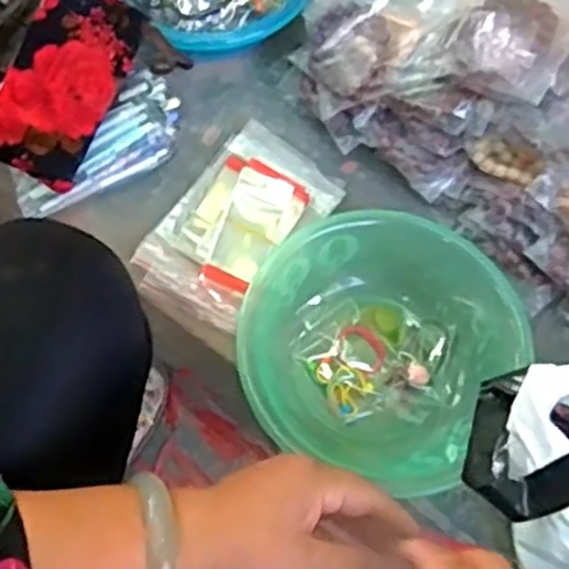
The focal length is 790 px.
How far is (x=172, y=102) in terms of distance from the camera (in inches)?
30.60

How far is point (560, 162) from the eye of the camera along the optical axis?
2.278 feet

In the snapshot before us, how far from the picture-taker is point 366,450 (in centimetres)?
68.6

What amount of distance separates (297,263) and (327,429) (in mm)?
147

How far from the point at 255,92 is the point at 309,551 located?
54.3cm

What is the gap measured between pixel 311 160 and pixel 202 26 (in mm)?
166

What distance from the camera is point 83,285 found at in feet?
1.406

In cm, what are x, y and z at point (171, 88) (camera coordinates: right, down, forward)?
(-11.6, -19.7, 79.3)

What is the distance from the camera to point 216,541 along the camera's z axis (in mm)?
381

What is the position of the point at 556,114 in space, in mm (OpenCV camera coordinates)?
(228, -144, 702)

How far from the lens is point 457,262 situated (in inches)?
28.24

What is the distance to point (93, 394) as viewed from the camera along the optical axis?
45.9cm

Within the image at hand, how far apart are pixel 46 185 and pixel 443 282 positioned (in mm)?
371

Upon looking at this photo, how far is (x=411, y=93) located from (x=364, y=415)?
294 mm

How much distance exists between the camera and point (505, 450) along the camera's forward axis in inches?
24.90

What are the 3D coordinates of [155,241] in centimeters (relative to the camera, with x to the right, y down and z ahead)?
(-12.3, -4.0, 73.0)

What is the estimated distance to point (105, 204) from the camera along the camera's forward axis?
73.7 cm
